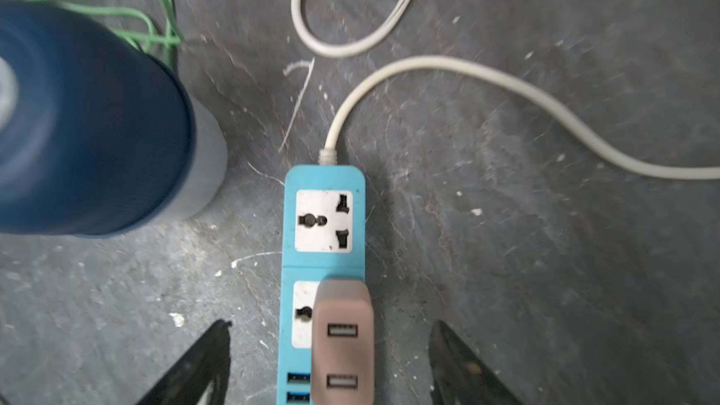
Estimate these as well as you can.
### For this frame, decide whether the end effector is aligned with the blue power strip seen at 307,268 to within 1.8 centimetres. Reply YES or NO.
NO

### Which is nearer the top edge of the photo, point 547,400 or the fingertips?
The fingertips.

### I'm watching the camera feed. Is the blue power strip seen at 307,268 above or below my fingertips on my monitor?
Above.

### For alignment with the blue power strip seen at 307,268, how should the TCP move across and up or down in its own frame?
Left: 1.6 centimetres and down: 2.6 centimetres.

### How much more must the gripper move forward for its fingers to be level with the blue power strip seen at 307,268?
About 5.6 centimetres.

